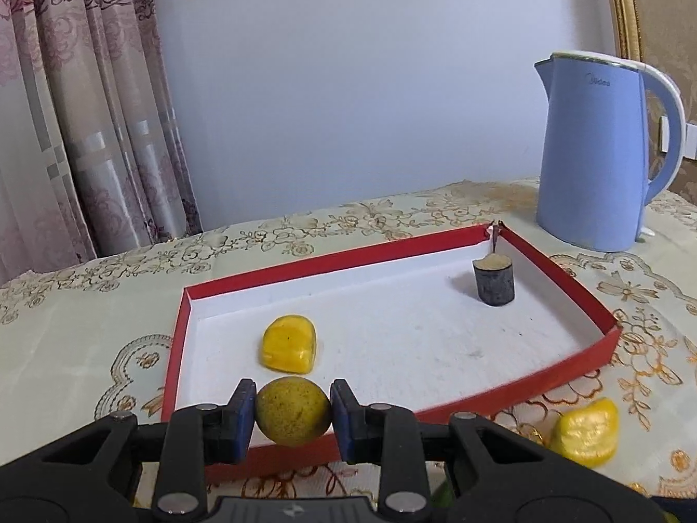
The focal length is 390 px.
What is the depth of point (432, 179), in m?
1.047
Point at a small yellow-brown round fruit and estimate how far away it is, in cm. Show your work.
Location: (291, 408)
Opposite edges: (260, 429), (324, 392)
Size in pixels = √((324 - 260)² + (429 - 392)²) = 74 px
Real size ≈ 2.6 cm
Depth = focal length · real size / size in pixels = 390 · 2.6 / 74 = 13.7 cm
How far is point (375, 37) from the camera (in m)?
0.863
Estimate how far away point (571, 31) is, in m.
0.611
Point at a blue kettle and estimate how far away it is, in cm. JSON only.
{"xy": [594, 187], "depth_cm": 33.0}
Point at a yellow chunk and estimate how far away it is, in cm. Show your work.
Location: (289, 342)
Opposite edges: (262, 338), (315, 347)
Size in pixels = √((315 - 262)² + (347 - 338)²) = 54 px
Real size ≈ 4.0 cm
Depth = focal length · real size / size in pixels = 390 · 4.0 / 54 = 28.9 cm
